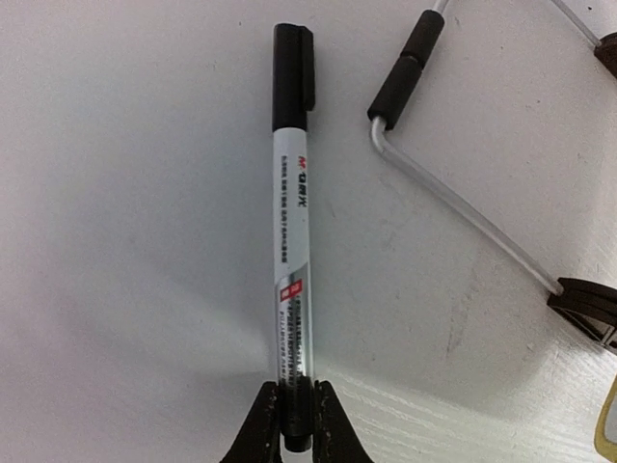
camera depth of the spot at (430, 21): 10.4 centimetres
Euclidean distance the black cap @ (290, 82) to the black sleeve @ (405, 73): 4.2 centimetres
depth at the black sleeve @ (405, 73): 10.1 centimetres
